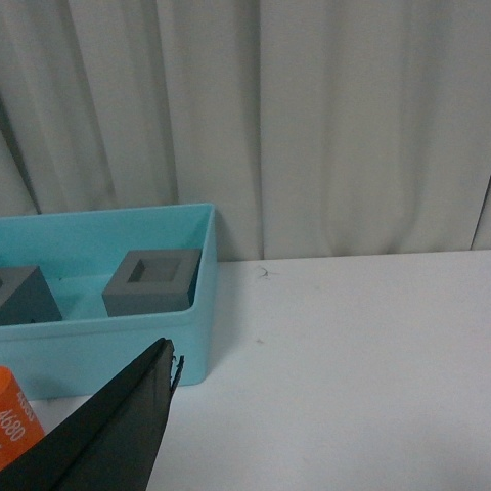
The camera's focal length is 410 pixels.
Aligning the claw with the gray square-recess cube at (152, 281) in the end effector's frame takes 16.2 centimetres to the left and 18.9 centimetres down.
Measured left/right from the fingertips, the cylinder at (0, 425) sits 23.8 centimetres to the left.
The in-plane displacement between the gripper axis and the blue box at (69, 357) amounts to 21.3 centimetres to the left and 20.5 centimetres down.
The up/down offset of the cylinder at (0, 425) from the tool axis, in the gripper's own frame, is 21.1 centimetres down.
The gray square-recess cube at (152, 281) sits 39.0 centimetres from the gripper's fingertips.
